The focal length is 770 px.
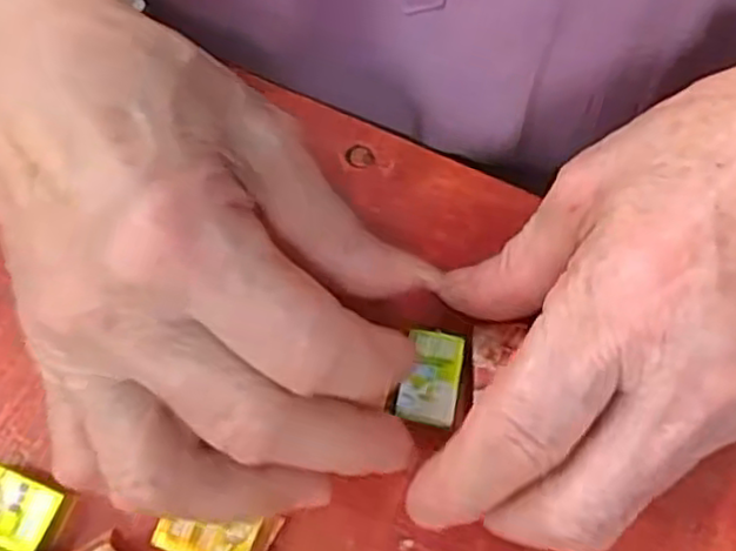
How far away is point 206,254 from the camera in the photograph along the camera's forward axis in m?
0.159

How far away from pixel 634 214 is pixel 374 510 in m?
0.111

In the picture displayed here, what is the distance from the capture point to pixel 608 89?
0.818ft

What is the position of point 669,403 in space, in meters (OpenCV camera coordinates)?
(0.062, 0.025, 0.158)

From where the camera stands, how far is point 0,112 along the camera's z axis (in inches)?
7.22

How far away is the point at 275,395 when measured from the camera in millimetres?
174

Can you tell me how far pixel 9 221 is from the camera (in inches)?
7.34

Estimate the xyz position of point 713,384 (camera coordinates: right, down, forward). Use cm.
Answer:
(6.9, 2.1, 15.4)

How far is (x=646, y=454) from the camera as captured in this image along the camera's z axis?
0.162 meters

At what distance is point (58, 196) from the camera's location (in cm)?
16.9

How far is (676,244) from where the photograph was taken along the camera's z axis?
0.156 metres

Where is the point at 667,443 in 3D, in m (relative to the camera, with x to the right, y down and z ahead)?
(0.062, 0.033, 0.160)

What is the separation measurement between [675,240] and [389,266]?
7.4cm

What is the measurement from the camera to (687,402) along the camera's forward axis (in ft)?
0.514

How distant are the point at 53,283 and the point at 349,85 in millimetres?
152

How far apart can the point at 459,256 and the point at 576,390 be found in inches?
3.32
